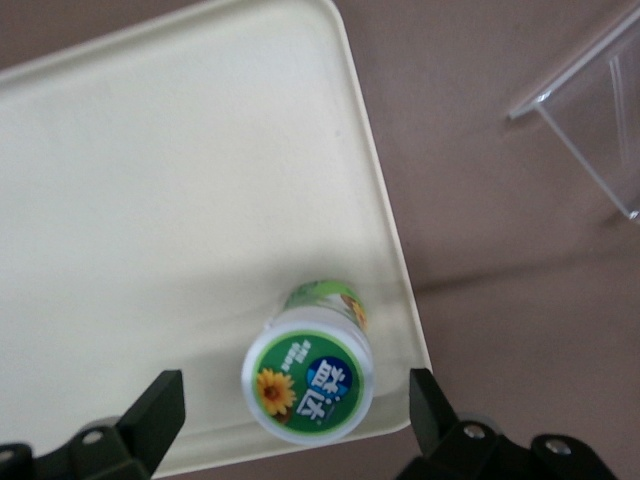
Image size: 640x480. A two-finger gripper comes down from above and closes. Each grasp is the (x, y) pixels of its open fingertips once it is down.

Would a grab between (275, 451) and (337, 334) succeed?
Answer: No

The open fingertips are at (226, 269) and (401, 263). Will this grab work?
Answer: No

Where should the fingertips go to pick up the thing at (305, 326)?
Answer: [[238, 333], [392, 377]]

